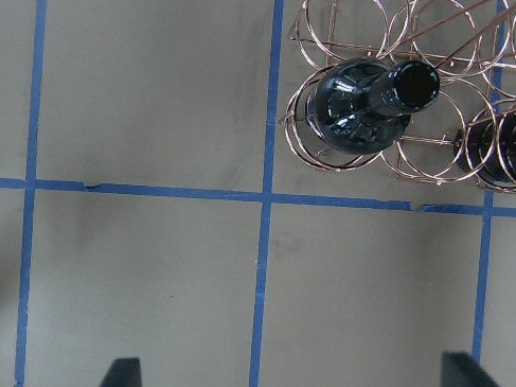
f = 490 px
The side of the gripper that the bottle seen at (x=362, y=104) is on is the right.
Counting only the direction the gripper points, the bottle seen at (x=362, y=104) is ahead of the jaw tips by 0.175 m.
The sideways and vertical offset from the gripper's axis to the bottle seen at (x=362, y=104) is 0.061 m right and 0.092 m up.
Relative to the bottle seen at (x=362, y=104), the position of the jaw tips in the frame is lower.
